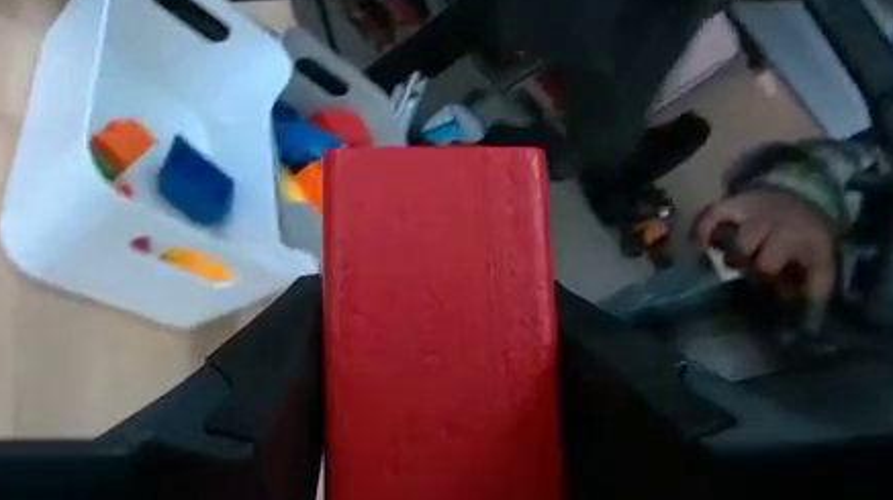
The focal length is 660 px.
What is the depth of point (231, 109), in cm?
45.9
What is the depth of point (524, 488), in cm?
7.9
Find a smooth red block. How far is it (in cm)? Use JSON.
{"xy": [438, 262], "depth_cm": 8.5}
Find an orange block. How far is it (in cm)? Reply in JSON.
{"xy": [123, 139], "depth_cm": 35.2}
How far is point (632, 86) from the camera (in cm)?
14.3
